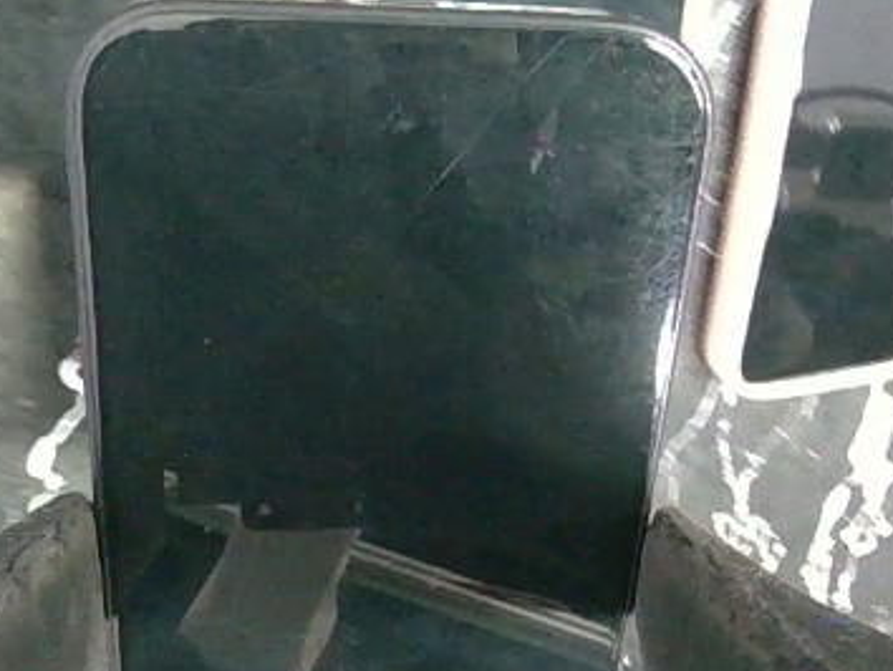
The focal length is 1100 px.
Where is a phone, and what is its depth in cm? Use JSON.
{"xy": [387, 185], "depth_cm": 12.3}
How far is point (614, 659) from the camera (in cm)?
14.8
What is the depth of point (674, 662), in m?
0.127
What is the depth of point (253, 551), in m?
0.139
